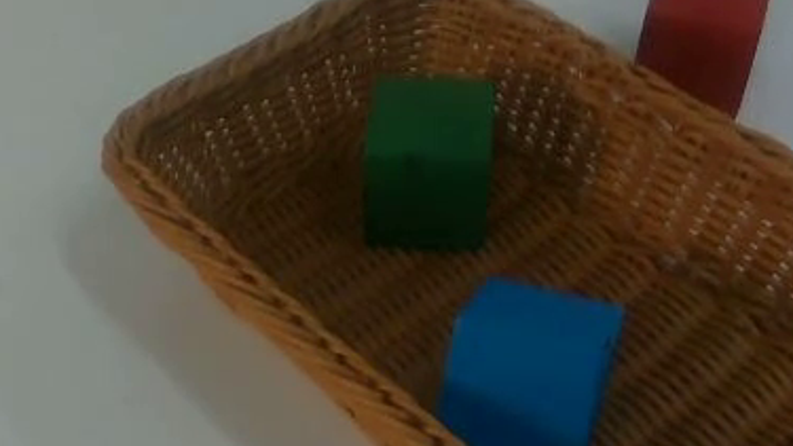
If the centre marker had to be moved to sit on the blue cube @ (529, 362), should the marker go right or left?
right
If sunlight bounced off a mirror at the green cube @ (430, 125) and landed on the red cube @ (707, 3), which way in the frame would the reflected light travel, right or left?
right
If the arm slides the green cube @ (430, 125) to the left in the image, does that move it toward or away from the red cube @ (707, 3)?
away from
